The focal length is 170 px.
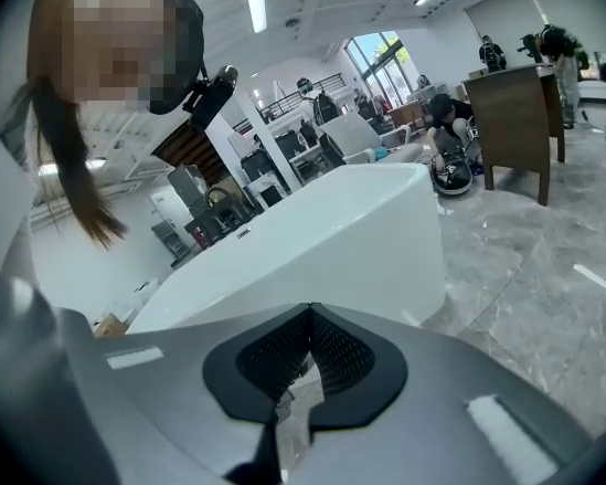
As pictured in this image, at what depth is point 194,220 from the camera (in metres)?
2.595

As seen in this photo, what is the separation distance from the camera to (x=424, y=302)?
508mm

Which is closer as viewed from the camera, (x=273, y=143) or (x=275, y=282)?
(x=275, y=282)

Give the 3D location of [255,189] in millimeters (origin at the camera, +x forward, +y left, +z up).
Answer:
(2542, 768, 837)

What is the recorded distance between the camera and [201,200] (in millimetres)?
3098

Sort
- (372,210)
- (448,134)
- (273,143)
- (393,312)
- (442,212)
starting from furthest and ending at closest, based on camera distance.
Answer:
(273,143) > (448,134) > (442,212) > (393,312) > (372,210)

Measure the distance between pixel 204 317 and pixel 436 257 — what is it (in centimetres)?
67.3

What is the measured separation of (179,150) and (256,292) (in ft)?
14.714

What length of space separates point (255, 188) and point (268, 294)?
2.473m

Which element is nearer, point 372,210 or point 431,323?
point 372,210

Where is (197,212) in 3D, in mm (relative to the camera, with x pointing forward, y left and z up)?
(3174, 2237, 584)

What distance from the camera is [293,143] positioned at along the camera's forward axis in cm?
285.4

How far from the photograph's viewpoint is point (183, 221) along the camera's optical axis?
186.95 inches

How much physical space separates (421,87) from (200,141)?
6082 millimetres

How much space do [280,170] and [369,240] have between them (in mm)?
2864

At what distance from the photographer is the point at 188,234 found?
15.398ft

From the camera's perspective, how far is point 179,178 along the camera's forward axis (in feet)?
9.473

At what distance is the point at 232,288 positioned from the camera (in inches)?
14.56

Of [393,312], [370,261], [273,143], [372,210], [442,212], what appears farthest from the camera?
[273,143]

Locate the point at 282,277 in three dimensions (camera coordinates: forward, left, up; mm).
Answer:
(358, 45, -76)

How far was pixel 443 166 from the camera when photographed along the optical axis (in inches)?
41.78

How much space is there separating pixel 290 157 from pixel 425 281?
307.2 centimetres

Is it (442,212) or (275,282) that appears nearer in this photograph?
(275,282)
